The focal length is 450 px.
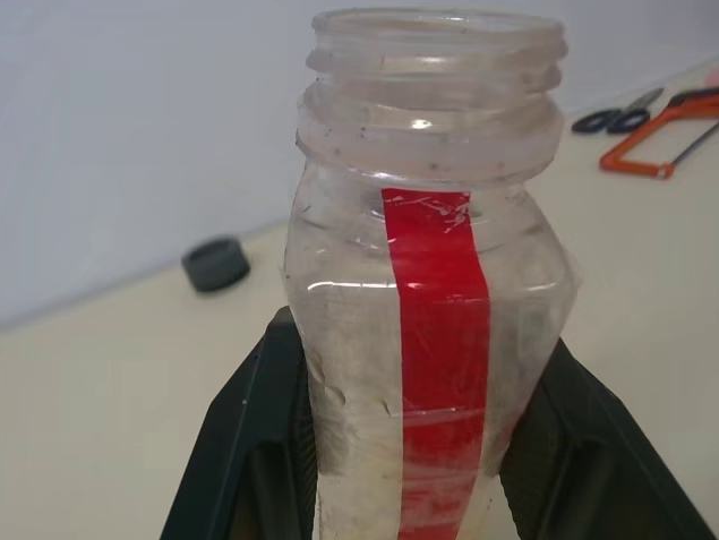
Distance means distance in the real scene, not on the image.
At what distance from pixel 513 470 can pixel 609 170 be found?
47.9cm

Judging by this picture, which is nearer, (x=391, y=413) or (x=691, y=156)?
(x=391, y=413)

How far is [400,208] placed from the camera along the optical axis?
6.6cm

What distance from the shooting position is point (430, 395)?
6.2 centimetres

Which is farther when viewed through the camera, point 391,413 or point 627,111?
point 627,111

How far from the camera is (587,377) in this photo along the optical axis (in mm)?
66

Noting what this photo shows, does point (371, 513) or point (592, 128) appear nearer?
point (371, 513)

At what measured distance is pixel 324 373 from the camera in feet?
0.215

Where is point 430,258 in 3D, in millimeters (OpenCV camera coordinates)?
(10, -2, 61)

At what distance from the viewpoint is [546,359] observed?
0.066m

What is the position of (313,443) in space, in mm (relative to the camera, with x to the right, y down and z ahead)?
(-7, 27, 71)

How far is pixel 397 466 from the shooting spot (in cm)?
6.9

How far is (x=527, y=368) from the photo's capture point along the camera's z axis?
0.063 metres

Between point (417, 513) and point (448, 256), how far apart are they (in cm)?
4.6

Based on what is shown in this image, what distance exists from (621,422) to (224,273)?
42.4 centimetres

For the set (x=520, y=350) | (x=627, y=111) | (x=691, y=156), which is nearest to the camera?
(x=520, y=350)

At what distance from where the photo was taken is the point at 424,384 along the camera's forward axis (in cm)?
6.1

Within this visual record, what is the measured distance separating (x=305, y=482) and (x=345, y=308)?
0.094 feet

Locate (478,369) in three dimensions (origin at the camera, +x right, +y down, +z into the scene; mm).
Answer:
(16, 13, 60)

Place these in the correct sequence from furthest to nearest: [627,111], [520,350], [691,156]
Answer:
[627,111] → [691,156] → [520,350]

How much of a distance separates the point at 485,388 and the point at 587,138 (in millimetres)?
610

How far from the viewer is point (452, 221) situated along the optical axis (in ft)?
0.213

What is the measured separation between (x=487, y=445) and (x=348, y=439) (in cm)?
2.1
